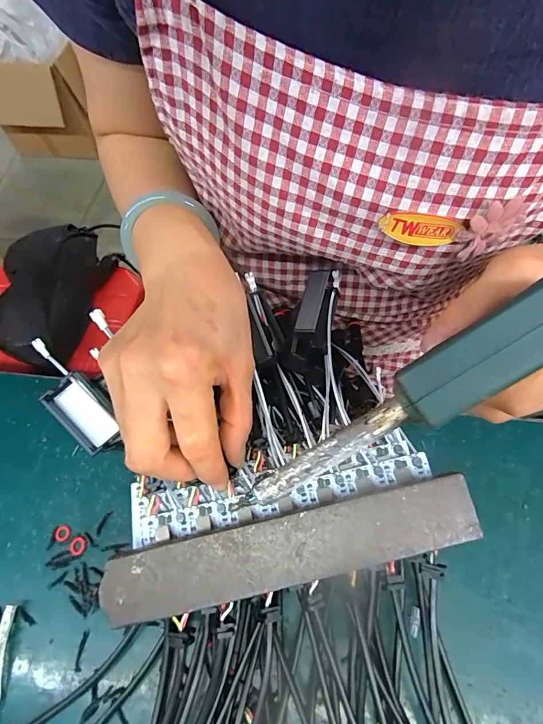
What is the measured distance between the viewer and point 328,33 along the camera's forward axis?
0.171 meters

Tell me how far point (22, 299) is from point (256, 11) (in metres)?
0.505

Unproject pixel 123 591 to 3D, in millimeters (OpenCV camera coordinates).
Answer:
(-77, 119, 200)

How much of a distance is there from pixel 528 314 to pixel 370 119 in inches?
4.65

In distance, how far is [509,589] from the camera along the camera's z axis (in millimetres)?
233

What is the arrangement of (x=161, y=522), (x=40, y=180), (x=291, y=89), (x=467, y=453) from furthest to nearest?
(x=40, y=180) → (x=467, y=453) → (x=161, y=522) → (x=291, y=89)

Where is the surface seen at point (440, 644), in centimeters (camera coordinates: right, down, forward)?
(9.6, 16.0, 21.9)

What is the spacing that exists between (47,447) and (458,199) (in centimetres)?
31.0

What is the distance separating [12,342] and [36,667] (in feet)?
1.395

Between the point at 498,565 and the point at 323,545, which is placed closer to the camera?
the point at 323,545

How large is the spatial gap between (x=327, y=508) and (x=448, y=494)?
6.7 centimetres

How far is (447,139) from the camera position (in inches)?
7.07

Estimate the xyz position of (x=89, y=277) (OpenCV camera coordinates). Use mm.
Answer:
(-282, -131, 601)

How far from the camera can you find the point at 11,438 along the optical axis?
0.290m

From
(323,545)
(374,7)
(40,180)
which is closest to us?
(374,7)

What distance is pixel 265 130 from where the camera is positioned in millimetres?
197

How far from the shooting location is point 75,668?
22.7 cm

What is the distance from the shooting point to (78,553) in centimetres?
25.3

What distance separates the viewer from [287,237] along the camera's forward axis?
0.791 ft

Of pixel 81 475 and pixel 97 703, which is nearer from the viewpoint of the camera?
pixel 97 703

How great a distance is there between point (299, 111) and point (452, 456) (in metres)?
0.234

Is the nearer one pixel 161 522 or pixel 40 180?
pixel 161 522

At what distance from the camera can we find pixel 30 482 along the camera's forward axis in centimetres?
27.6
